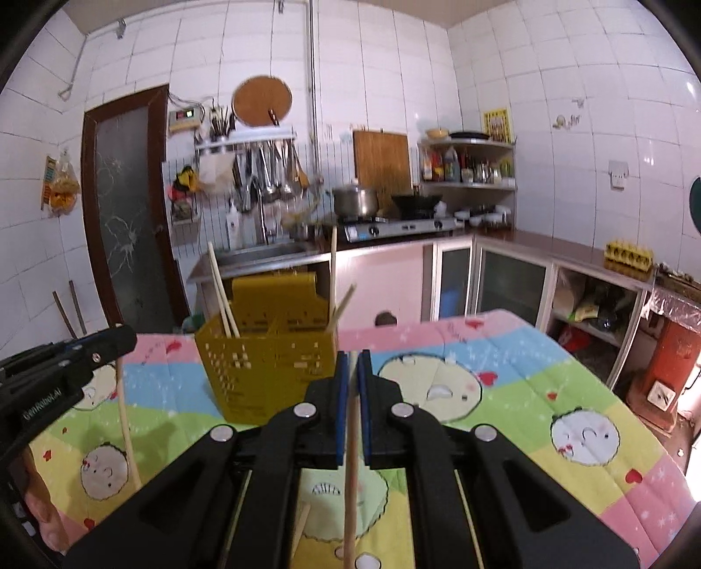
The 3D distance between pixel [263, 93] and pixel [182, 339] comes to 150.7 cm.
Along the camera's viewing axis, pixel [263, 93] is 125.0 cm out.
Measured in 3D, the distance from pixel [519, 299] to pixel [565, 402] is 122.0 cm.
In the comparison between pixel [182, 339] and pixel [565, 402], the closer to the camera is pixel [565, 402].
